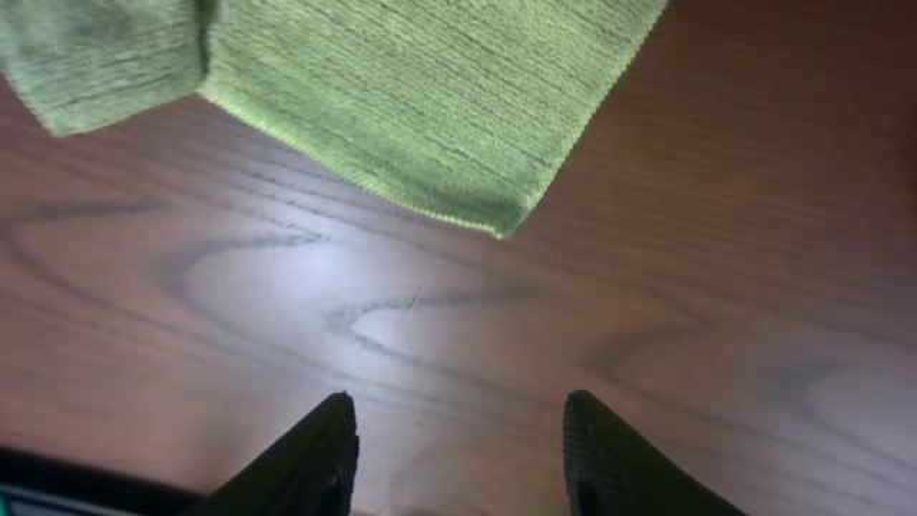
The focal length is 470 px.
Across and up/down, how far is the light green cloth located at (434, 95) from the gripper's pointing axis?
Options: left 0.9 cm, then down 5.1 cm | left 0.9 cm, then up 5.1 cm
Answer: left 0.9 cm, then up 5.1 cm
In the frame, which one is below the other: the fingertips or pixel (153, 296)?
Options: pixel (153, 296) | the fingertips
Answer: the fingertips
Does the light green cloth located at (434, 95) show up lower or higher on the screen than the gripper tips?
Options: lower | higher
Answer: higher
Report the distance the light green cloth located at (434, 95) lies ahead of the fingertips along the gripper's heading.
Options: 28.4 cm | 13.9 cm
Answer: 13.9 cm
